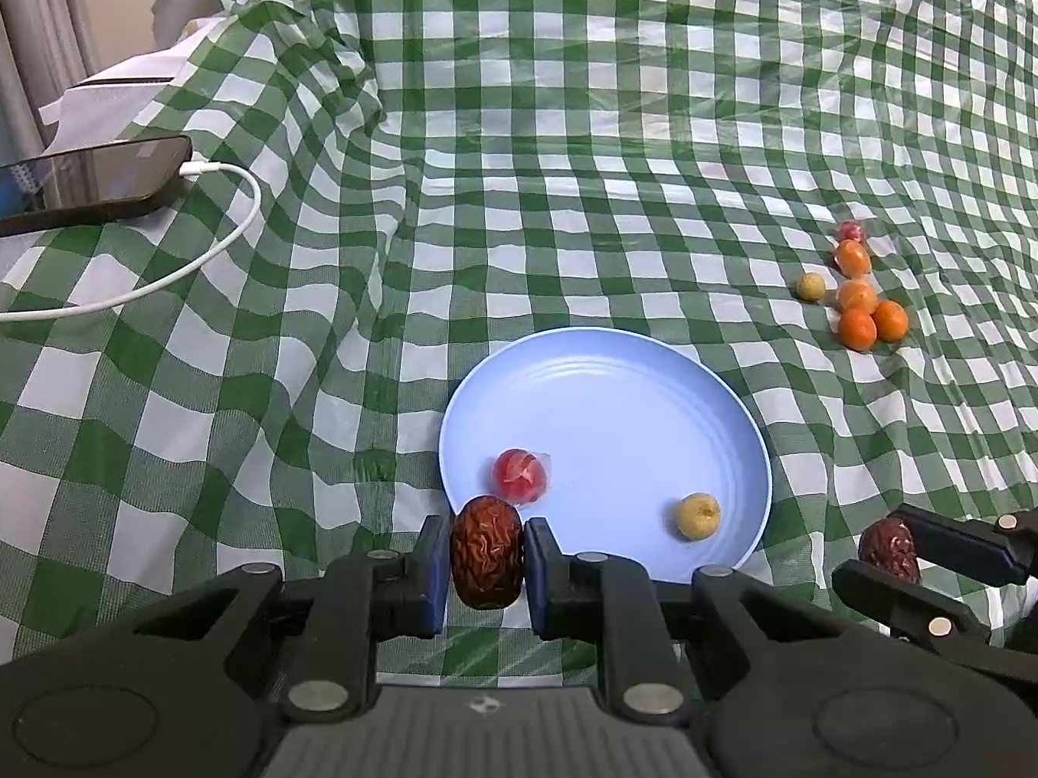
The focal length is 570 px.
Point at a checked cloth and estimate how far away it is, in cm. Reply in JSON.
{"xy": [583, 111], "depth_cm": 58.4}
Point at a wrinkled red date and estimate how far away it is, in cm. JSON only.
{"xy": [485, 560], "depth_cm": 13.1}
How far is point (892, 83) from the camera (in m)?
0.55
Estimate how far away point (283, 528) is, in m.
0.26
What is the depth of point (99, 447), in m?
0.18
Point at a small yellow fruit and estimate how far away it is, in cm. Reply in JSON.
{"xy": [698, 514], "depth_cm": 29.7}
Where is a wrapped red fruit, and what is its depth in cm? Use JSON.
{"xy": [522, 475], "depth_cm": 30.8}
